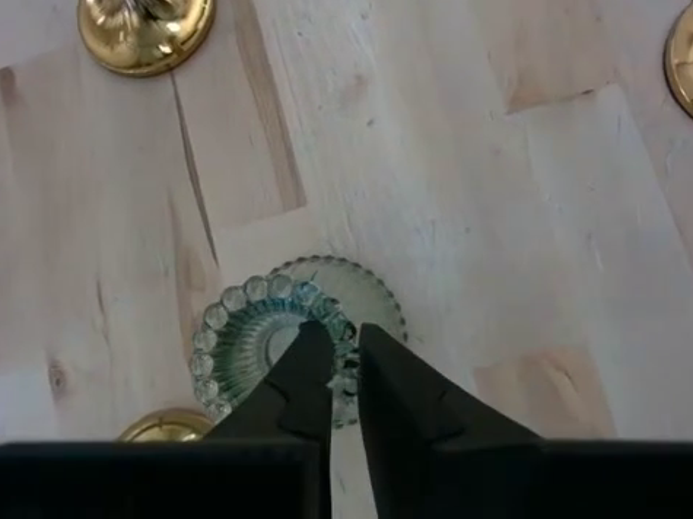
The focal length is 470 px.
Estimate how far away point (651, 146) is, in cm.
15.0
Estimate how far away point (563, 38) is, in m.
0.15
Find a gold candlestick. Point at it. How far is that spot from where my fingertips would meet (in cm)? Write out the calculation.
Where the fingertips would meet: at (344, 343), depth ≈ 11.0 cm
Gold candlestick: at (142, 29), depth ≈ 17.0 cm
Ahead = object depth - fingertip depth = 17.0 - 11.0 = 6.0 cm
Right of the fingertips ≈ -6.7 cm
Down from the fingertips ≈ -10.3 cm
Straight-line distance = √(ahead² + right² + down²) = √(6.0² + (-6.7)² + (-10.3)²) = 13.7 cm
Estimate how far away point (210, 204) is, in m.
0.17
